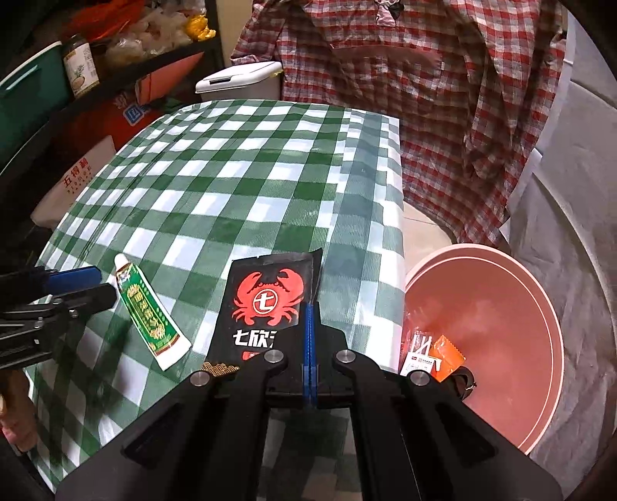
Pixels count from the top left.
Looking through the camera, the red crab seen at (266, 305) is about fourteen centimetres away.
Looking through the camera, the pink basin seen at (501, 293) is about twenty-three centimetres away.
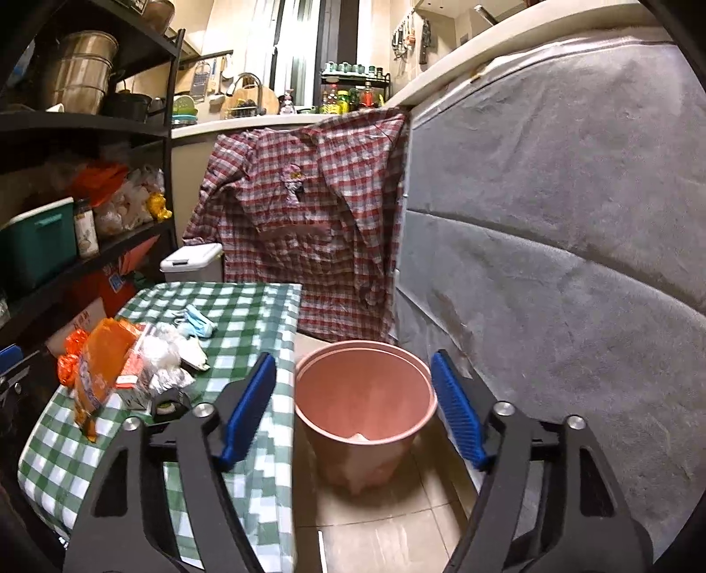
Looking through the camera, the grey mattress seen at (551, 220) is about twenty centimetres away.
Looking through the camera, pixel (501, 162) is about twenty-seven centimetres away.
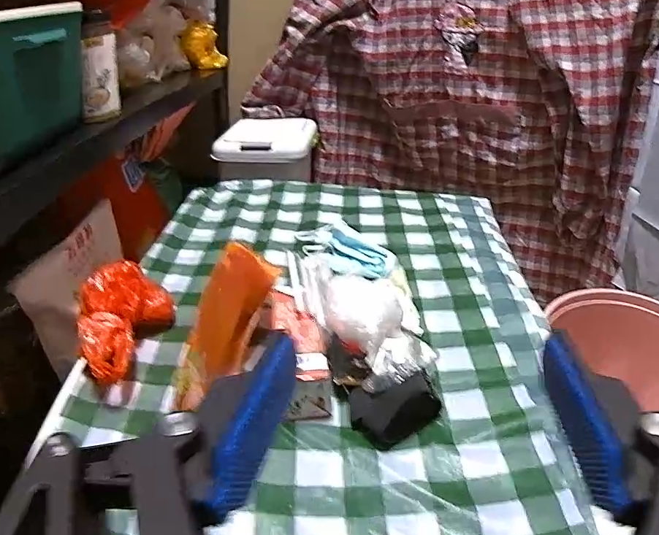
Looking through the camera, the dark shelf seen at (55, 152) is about forty-four centimetres away.
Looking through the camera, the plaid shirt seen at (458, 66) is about eighty-four centimetres away.
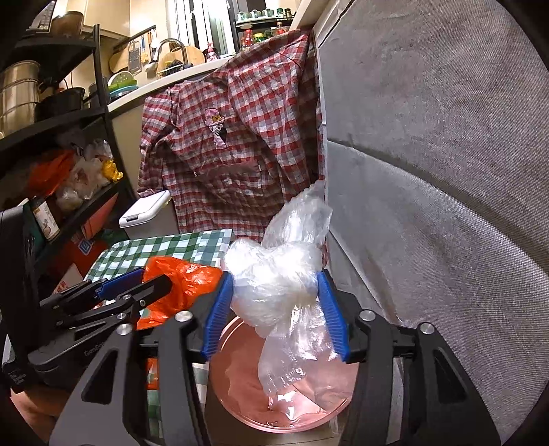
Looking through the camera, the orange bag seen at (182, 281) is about seventeen centimetres away.
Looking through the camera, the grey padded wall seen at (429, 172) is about thirteen centimetres away.
